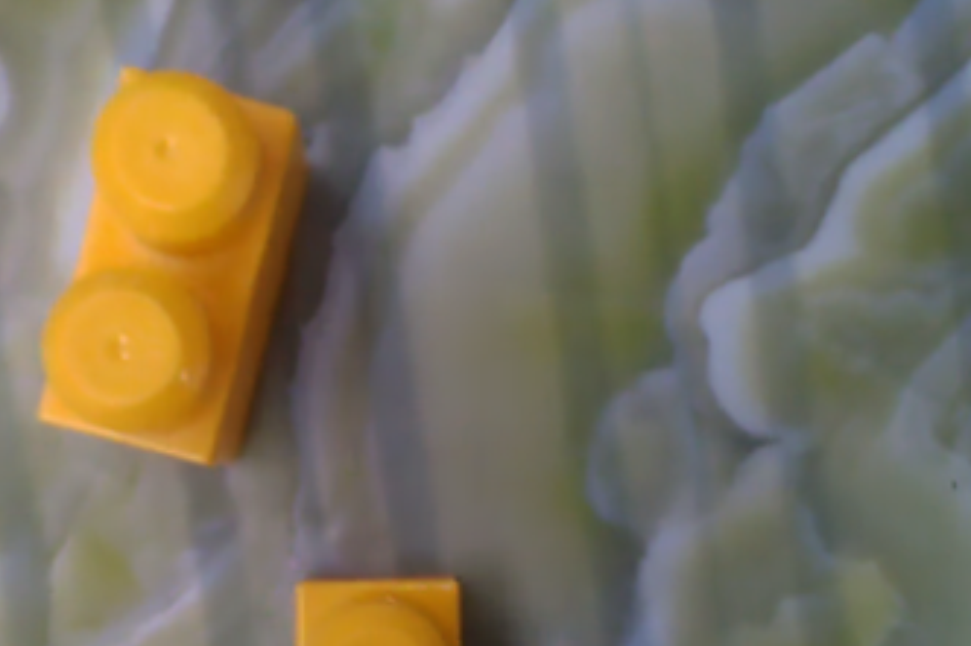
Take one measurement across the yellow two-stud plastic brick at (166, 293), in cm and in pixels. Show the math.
Physical span ≈ 5.8 cm
Endpoints: (129, 442), (219, 85)
Span in the image = √((219 - 129)² + (442 - 85)²) = 368 px
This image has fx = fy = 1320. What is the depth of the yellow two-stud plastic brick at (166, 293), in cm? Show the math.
Distance = focal length × physical span / span in the image = 1320 × 5.8 / 368 = 20.8 cm
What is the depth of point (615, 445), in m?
0.268
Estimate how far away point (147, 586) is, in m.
0.267
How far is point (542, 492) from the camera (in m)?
0.268
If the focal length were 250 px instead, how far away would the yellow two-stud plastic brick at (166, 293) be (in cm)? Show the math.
Distance = focal length × physical span / span in the image = 250 × 5.8 / 368 = 3.9 cm
